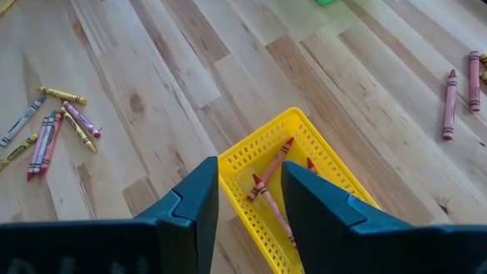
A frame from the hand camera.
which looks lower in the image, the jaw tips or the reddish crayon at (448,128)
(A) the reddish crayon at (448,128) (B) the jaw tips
B
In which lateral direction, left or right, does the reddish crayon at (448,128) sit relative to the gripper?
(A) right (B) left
A
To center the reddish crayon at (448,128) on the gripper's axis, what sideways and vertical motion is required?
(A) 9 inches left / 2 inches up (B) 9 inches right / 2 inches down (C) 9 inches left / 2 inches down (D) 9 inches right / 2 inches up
B
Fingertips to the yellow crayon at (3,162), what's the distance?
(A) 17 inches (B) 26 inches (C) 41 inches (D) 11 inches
A
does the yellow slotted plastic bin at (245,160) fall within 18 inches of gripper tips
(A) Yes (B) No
A
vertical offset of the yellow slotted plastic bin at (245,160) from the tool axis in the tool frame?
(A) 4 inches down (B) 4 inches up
A
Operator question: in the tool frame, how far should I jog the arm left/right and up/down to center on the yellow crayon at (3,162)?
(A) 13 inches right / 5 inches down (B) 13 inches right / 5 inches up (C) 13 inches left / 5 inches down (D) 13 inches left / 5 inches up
C
